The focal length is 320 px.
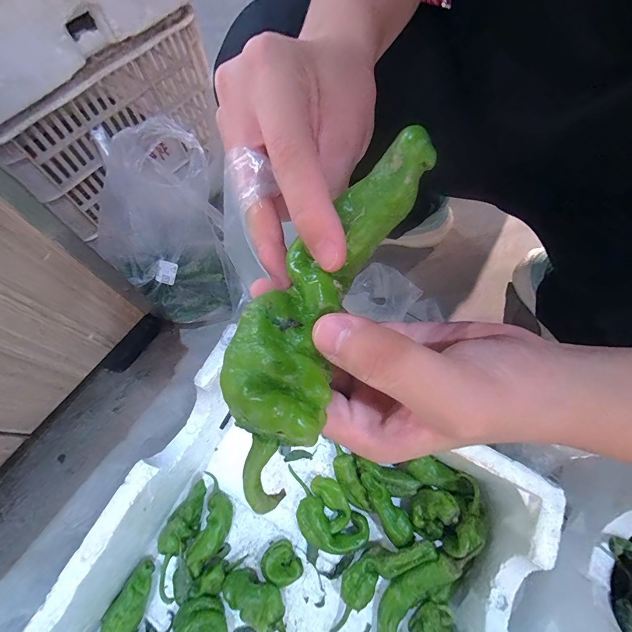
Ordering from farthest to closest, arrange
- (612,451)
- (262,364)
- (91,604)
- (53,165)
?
1. (53,165)
2. (91,604)
3. (612,451)
4. (262,364)

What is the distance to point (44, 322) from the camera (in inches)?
15.86

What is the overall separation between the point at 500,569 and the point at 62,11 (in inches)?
33.60

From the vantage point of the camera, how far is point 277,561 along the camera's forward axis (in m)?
0.43

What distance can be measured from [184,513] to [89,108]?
608mm

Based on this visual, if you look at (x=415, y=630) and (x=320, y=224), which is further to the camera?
(x=415, y=630)

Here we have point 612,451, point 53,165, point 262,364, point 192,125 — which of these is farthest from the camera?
point 192,125

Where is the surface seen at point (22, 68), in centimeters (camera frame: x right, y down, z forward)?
(-36.6, -30.8, 40.0)

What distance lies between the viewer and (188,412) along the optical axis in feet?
1.85

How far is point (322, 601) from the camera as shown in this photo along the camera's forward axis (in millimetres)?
425

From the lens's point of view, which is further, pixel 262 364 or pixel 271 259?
pixel 271 259

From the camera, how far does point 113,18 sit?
1.469 ft

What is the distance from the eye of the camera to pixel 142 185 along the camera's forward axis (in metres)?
0.48

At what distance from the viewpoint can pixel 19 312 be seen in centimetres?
37.1

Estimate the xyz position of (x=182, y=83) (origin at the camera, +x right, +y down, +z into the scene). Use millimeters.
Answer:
(-236, -410, 565)

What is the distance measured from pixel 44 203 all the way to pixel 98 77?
0.669ft

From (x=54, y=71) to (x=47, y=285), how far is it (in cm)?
29.5

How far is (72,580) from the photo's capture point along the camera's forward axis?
335 mm

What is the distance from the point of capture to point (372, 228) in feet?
0.42

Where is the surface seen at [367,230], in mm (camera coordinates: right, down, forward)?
(21, -34, 128)

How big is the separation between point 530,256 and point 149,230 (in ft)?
2.22

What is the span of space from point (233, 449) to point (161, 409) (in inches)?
6.50

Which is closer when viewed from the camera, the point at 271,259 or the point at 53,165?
the point at 271,259
